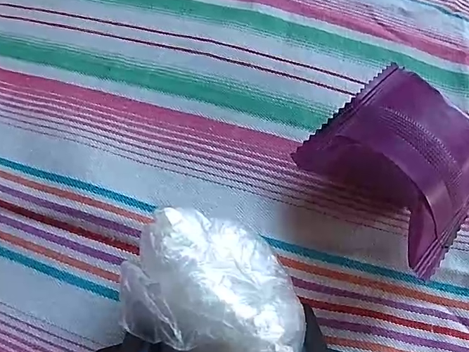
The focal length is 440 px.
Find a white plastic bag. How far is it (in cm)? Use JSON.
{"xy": [208, 290], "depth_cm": 8.5}
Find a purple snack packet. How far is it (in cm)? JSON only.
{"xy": [395, 141], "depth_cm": 12.4}
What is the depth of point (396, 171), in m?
0.124
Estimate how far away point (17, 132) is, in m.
0.148
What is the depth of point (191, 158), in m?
0.147
